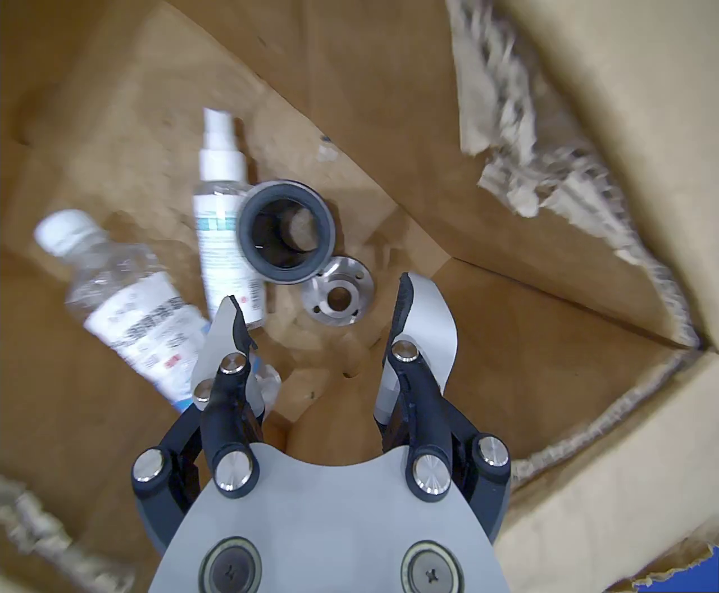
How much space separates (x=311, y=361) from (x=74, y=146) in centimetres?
22.9

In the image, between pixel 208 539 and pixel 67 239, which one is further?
pixel 67 239

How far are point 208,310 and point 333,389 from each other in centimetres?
12.2

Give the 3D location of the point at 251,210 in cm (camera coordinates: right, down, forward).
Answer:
(-5.0, -4.6, 15.6)

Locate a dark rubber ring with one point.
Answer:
(286, 231)

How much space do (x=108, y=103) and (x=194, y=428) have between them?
0.216m

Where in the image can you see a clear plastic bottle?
(126, 304)

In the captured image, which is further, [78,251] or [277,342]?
[277,342]

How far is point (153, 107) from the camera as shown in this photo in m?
0.170

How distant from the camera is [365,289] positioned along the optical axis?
0.681 feet

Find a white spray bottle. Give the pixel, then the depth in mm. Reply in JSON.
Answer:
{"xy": [224, 212], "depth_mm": 165}

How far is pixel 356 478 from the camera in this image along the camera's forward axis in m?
0.065

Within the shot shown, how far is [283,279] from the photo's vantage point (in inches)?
6.65

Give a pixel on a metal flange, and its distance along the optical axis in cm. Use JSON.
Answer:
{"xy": [336, 299], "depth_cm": 20.7}

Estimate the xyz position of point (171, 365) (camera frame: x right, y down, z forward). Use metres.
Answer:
(-0.100, 0.044, 0.164)

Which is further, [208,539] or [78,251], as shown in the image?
[78,251]

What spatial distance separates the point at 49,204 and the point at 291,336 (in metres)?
0.196

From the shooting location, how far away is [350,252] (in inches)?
8.16

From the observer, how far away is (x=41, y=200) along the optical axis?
0.182 m

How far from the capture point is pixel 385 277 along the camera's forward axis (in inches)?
8.50

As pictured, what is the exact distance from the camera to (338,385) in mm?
234

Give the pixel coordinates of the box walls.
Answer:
[562,173]
